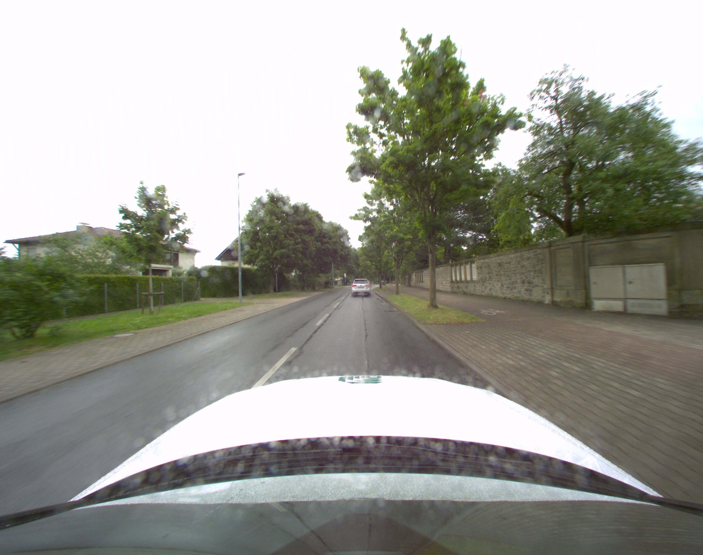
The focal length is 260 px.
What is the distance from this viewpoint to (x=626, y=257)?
808 centimetres

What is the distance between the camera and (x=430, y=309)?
1044cm

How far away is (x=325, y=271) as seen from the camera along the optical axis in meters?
38.1

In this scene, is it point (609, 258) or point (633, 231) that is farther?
point (609, 258)

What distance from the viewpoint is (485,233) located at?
29.0 metres

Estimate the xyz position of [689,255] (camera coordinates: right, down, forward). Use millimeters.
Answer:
(9094, -536, 7173)

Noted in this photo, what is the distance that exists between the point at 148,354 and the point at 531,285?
13.3 metres

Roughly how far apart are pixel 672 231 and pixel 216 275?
2737 cm

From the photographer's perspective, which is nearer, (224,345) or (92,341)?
(224,345)

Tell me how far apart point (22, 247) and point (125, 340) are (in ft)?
110

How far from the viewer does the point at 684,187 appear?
23.5 ft

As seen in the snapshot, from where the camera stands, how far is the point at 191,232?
1344cm

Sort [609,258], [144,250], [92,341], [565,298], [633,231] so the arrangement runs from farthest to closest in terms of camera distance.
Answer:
[144,250], [565,298], [609,258], [633,231], [92,341]

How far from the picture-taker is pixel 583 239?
890 cm

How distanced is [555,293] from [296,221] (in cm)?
2165

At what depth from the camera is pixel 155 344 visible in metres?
6.38

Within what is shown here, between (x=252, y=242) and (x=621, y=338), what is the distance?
24.2m

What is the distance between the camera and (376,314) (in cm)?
1156

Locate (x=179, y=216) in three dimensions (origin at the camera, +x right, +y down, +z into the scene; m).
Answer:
(-8.70, -2.87, 12.91)

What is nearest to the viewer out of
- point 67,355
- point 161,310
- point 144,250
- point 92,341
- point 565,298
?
point 67,355

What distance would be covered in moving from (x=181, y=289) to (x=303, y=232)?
11.7m

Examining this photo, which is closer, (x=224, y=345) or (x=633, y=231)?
(x=224, y=345)

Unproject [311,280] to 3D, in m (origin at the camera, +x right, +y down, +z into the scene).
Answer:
(-6.12, 0.65, 35.70)
